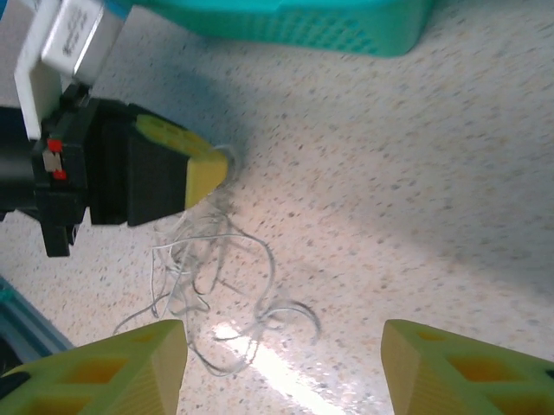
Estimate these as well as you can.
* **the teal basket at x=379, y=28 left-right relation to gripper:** Right.
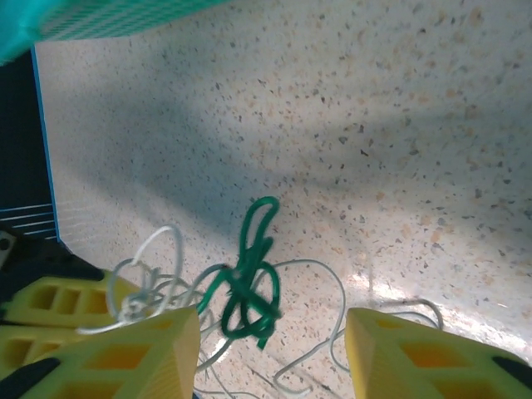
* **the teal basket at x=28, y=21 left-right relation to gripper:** Left.
